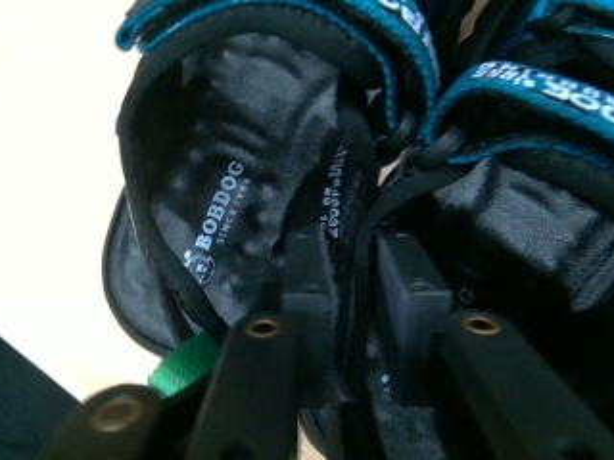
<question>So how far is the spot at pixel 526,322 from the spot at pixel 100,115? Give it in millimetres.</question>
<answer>Roughly 172 mm.</answer>
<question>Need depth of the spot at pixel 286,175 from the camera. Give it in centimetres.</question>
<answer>Roughly 14.1 cm.</answer>
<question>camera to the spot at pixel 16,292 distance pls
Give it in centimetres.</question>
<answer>Roughly 17.0 cm.</answer>
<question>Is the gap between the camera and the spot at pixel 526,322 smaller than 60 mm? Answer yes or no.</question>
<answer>No.</answer>
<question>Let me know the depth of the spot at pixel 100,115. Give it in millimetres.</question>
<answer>Roughly 164 mm.</answer>
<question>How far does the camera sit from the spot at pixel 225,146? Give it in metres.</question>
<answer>Roughly 0.145 m.</answer>
